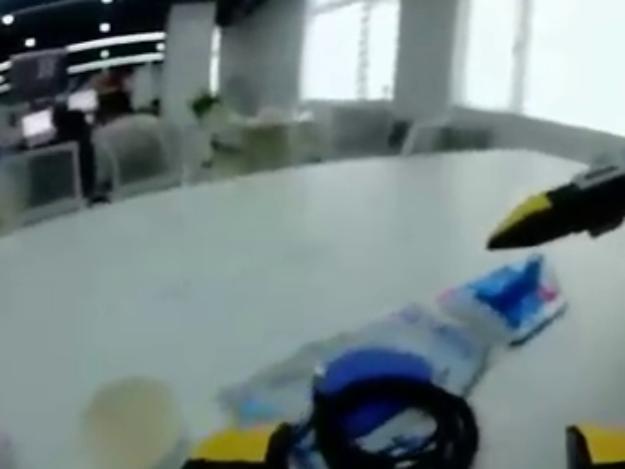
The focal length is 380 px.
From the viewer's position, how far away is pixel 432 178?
1.053 m

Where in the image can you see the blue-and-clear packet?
(446, 332)

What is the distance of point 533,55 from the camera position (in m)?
2.078

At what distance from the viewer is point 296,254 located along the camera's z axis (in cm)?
56.3

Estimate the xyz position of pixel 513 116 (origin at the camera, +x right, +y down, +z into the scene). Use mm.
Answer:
(1331, -852, 2305)

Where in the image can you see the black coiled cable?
[395,431]

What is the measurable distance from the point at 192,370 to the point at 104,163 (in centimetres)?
200.2

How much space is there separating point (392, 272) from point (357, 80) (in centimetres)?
351.6

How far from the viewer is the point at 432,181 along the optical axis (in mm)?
1014

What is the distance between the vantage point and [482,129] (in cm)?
254.3

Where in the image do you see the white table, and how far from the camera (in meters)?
(192, 277), 0.505 meters

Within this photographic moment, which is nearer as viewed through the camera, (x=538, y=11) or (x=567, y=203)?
(x=567, y=203)

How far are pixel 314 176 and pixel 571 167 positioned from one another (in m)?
1.140

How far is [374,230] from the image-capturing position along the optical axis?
64.3cm

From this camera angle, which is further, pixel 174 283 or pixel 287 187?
pixel 287 187

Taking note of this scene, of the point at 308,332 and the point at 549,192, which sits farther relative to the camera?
the point at 308,332

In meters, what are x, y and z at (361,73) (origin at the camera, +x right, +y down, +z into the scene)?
(0.402, -1.594, 3.561)

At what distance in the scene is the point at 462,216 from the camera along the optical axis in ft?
2.331

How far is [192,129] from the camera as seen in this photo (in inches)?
124.31

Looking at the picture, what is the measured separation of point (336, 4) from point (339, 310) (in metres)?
4.214
